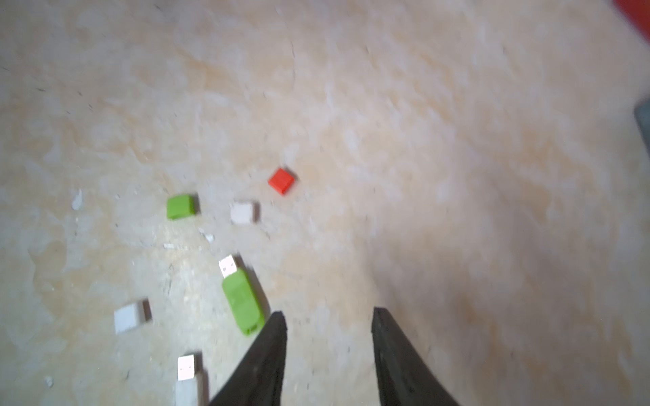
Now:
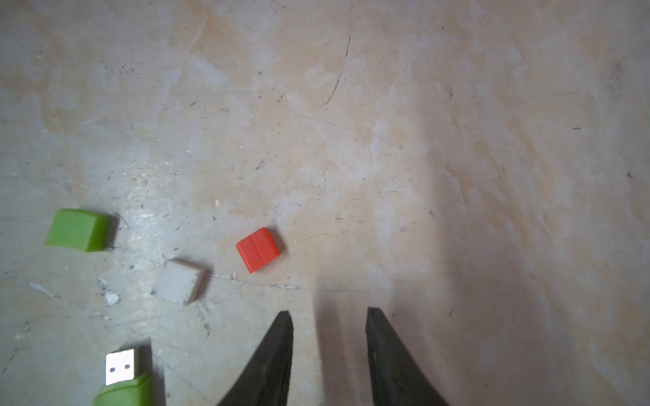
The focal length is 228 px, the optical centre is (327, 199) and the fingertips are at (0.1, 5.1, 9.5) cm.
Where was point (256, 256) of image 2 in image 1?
[281, 184]
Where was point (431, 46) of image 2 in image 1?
[344, 27]
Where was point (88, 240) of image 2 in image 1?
[188, 207]
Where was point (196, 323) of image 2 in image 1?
[260, 235]
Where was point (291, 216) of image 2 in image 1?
[293, 157]
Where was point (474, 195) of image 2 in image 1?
[402, 103]
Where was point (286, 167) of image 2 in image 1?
[280, 132]
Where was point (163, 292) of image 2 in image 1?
[236, 220]
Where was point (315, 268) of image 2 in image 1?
[317, 181]
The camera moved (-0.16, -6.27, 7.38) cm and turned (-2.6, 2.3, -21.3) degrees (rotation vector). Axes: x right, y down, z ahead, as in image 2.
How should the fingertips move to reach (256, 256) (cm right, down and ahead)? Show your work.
Match in image 1: (281, 184)
Lens distortion: small
With the camera's turn undone = (281, 184) rotated by (2.6, -2.3, 21.3) degrees = (282, 156)
Shift in y = 156 - 256 = -100 px
Pixels from centre = 156 - 199 = -43 px
Depth = (focal length × move down - pixels from centre × move ahead) / shift = (228 × (-6.27) - (-43) × 7.38) / (-100) = (-1429.56 - (-317.34)) / (-100) = -1112.22 / (-100) = 11.1 cm
Right of the camera ≈ -3.5 cm
Down from the camera ≈ 2.6 cm
Offset = (right, down, depth) - fingertips = (-3.5, 2.6, 11.1) - (0.1, 5.1, 9.5) = (-3.6, -2.5, 1.6) cm
Between the fingers? no
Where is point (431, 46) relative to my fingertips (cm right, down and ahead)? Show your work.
Match in image 1: (344, 27)
Lens distortion: small, but non-square pixels can throw off triangulation
Depth ≈ 15.7 cm
Right of the camera ≈ 7.2 cm
Down from the camera ≈ -9.9 cm
Offset = (right, down, depth) - fingertips = (7.2, -9.9, 15.7) - (0.1, 5.1, 9.5) = (7.1, -15.0, 6.2) cm
Between the fingers? no
